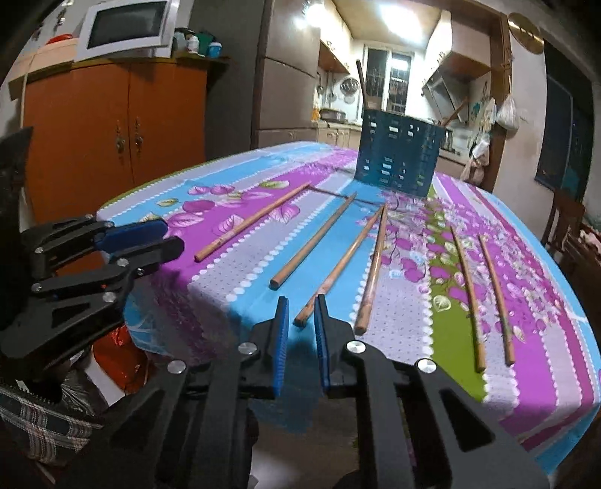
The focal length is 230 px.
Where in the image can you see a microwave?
(128, 26)

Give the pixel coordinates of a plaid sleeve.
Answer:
(36, 413)

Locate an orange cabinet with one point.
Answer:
[112, 123]

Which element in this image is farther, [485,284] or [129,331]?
[129,331]

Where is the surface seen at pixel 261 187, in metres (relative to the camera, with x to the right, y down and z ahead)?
(-0.060, -0.092, 0.335)

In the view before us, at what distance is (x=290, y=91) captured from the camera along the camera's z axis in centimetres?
98.2

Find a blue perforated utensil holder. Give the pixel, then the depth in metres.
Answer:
(398, 158), 0.354 metres

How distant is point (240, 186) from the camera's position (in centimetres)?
33.3

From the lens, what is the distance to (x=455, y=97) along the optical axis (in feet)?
5.050

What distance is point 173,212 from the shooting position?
0.814ft

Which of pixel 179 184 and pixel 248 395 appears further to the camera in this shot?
pixel 179 184

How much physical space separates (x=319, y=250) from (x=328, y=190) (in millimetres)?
168

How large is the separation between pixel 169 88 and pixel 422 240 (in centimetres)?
98.5

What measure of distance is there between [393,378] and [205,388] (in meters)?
0.065

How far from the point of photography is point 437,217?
0.310 metres

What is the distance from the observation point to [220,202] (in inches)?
10.96

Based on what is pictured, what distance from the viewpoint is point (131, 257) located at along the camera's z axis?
11.3 cm

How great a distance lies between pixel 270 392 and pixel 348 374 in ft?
0.087

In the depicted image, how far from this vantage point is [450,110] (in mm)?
1782

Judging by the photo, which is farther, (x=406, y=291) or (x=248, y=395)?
(x=406, y=291)

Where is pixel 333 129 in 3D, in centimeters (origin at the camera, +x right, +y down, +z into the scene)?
(31.8, -121.0, 210.9)
